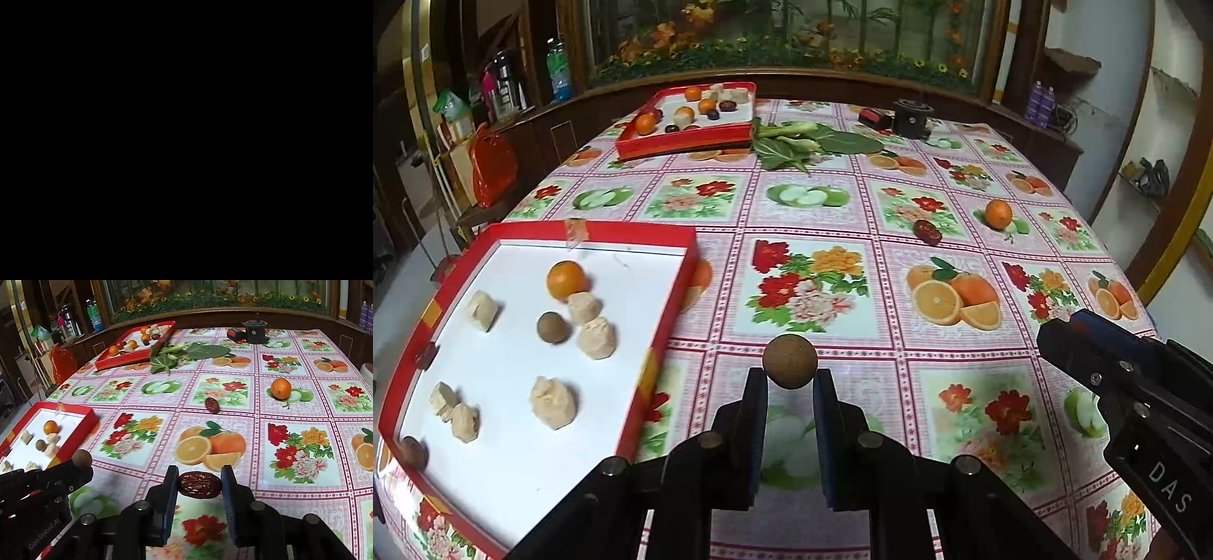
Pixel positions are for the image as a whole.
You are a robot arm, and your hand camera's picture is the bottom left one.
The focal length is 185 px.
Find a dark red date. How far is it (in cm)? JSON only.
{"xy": [199, 484], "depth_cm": 10.7}
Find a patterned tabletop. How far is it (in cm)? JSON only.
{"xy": [290, 413], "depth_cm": 25.7}
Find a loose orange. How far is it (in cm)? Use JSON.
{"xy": [280, 388], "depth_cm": 26.5}
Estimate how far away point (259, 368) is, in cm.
36.4
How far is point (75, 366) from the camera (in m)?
1.309
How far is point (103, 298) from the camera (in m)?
1.112
